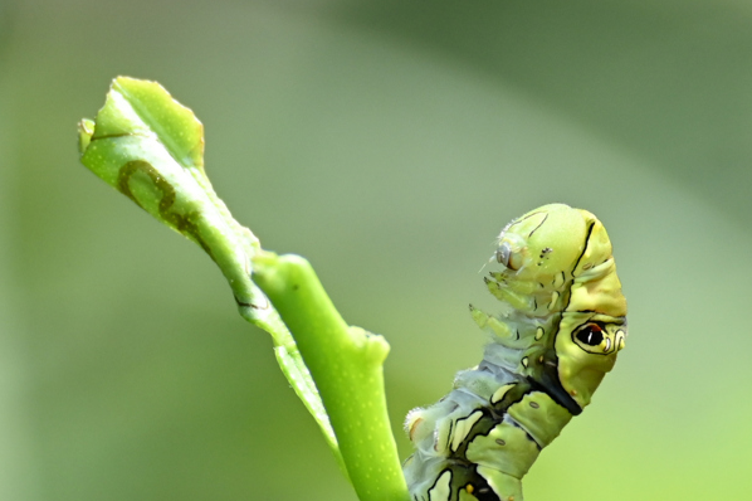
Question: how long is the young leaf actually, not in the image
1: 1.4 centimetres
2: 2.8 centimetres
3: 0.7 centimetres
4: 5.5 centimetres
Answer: 2

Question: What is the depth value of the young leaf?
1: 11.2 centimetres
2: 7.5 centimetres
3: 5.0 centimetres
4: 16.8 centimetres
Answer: 2

